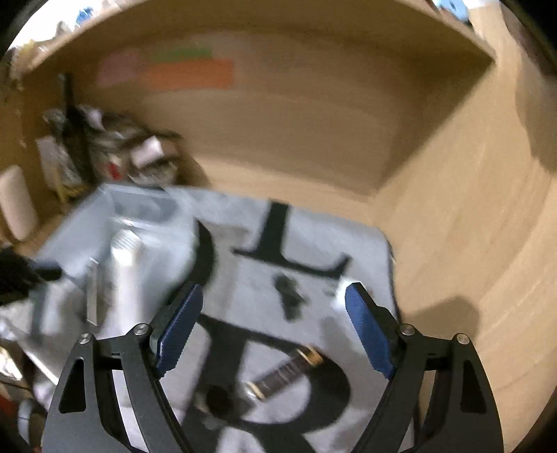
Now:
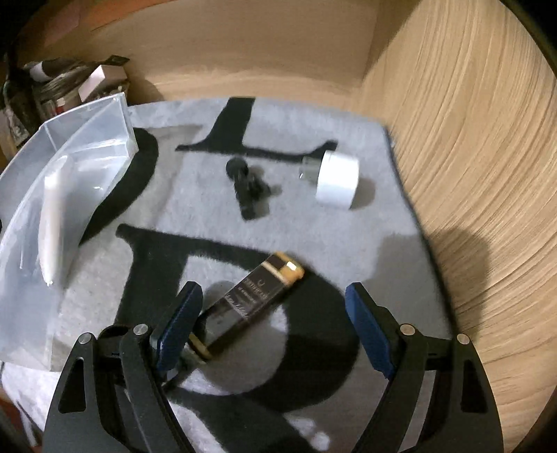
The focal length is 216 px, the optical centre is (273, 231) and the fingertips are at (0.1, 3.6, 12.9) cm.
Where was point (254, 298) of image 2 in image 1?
[291, 369]
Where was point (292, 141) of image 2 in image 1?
[318, 254]
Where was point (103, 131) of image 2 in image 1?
[166, 217]
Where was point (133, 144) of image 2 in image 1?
[196, 239]
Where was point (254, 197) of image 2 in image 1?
[292, 304]
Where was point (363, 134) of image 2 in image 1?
[372, 249]
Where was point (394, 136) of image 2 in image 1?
[397, 253]
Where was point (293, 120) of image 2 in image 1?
[320, 232]
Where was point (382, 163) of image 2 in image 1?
[383, 278]
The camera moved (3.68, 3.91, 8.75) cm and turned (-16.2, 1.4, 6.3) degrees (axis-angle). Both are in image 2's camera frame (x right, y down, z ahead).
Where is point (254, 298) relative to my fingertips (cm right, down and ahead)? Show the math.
Match in image 1: (291, 369)
Lens distortion: too large to triangulate
Estimated depth: about 11.3 cm
Right of the camera = (x - centre x) * depth / focal length = (254 - 273) * 11.3 / 216 = -1.0 cm
Down from the camera = (y - centre y) * depth / focal length = (298 - 231) * 11.3 / 216 = 3.5 cm
From the fingertips = (right, down, depth) - fingertips = (-1.0, 3.5, 11.3) - (0.1, 3.6, 12.9) = (-1.1, -0.1, -1.6) cm
Would closing now pinch that exact spot? yes
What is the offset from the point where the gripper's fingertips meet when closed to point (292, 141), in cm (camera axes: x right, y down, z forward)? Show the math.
Match in image 1: (318, 254)
Lens distortion: too large to triangulate
Estimated depth: about 22.4 cm
Right of the camera: about 2.1 cm
Down from the camera: about -10.0 cm
From the fingertips = (right, down, depth) - fingertips = (2.1, -10.0, 22.4) - (0.1, 3.6, 12.9) = (2.0, -13.6, 9.5) cm
Would closing now pinch that exact spot? no
